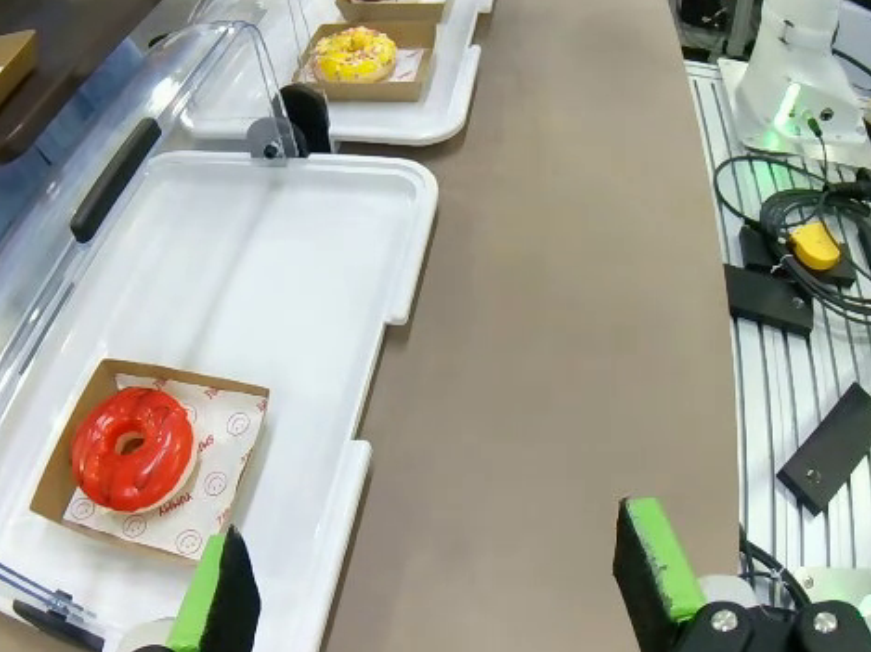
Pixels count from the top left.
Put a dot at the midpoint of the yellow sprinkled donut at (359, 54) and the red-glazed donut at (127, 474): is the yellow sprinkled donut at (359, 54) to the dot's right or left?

right

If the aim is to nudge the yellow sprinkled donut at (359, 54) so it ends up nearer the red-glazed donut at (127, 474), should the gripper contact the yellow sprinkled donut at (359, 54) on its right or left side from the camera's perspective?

right

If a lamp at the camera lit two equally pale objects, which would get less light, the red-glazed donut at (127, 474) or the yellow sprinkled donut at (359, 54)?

the yellow sprinkled donut

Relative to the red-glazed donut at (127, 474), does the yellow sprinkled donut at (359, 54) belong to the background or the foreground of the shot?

the background

